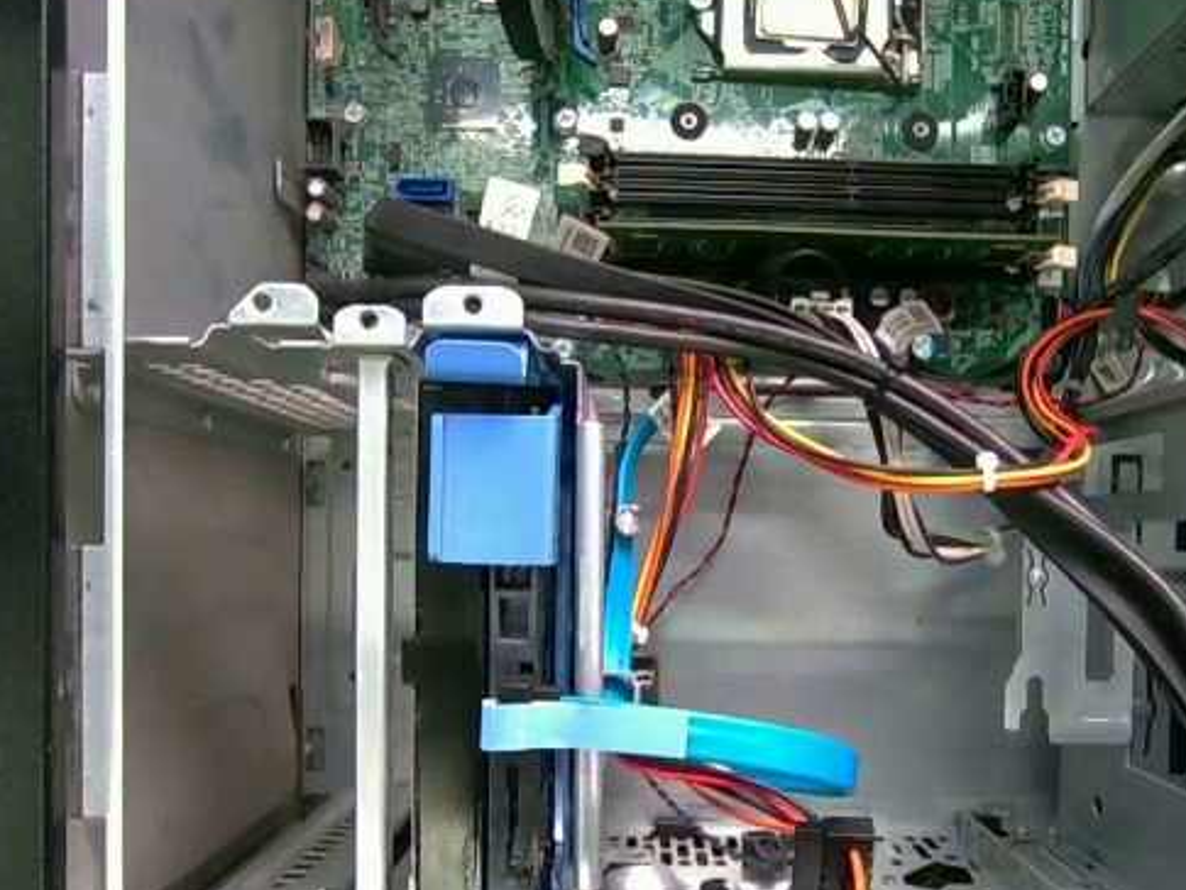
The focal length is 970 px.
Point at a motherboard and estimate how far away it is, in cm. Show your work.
Position in the image: (778, 130)
Opposite edges: (306, 173), (1069, 173)
Size in the image = 1069 - 306 = 763 px
Physical size ≈ 23.7 cm
Distance = focal length * physical size / size in the image = 970 * 23.7 / 763 = 30.1 cm
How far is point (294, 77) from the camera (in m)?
0.298
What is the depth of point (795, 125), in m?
0.308
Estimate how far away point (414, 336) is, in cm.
16.9
